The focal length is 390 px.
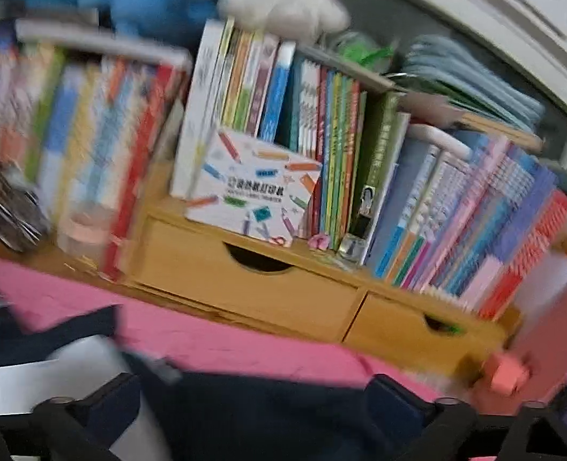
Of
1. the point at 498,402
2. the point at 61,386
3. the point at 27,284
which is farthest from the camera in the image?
the point at 498,402

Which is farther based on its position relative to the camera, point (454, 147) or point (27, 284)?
point (454, 147)

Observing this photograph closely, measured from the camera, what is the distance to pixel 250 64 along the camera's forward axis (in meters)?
0.403

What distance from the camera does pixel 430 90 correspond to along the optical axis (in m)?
0.445

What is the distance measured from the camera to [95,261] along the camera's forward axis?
37.0 cm

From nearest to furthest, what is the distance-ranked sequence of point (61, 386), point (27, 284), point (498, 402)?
point (61, 386) < point (27, 284) < point (498, 402)

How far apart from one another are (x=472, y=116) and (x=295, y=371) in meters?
0.349

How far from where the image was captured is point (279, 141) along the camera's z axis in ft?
1.406

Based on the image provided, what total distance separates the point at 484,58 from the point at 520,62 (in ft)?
0.245

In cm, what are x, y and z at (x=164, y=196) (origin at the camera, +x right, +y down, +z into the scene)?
(-11.4, -3.4, 38.0)

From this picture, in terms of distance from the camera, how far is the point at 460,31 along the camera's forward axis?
52.8 centimetres

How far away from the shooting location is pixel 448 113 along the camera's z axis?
0.426 meters

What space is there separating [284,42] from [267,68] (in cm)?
3.6

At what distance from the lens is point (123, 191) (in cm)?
36.8

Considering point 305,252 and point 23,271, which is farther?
point 305,252

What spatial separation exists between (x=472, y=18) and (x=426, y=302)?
44.4 centimetres

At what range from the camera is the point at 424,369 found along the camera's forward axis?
433 mm

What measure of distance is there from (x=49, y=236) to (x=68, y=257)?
35mm

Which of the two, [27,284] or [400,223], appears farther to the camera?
[400,223]

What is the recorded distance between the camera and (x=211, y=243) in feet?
1.227

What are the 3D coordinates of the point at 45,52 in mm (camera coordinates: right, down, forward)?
(-236, -192, 333)

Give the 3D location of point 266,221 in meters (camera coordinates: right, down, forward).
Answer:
(-0.016, -0.009, 0.387)

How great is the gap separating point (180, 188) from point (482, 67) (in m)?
0.401
